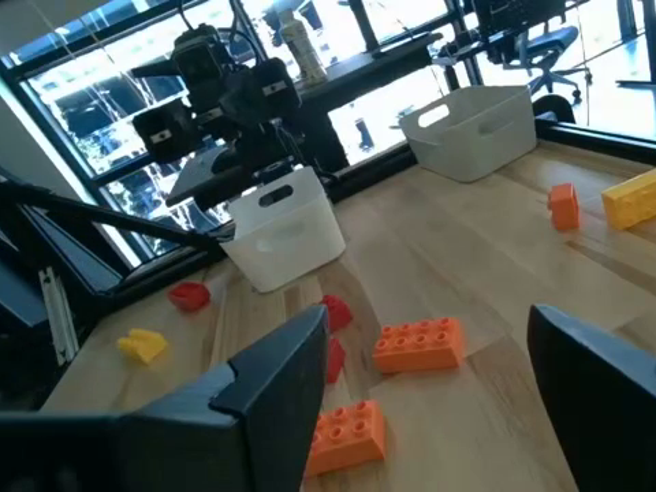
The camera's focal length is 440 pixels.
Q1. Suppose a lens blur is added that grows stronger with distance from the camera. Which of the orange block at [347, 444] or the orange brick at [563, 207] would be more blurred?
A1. The orange brick

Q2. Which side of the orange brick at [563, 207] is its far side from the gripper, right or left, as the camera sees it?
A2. Right

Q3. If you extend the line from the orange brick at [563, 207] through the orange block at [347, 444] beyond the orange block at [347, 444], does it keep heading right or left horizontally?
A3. Left

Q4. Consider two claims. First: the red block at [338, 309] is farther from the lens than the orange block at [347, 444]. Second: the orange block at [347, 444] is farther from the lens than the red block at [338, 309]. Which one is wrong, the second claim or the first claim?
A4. The second claim

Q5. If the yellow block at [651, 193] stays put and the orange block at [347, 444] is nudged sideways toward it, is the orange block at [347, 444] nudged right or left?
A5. Right

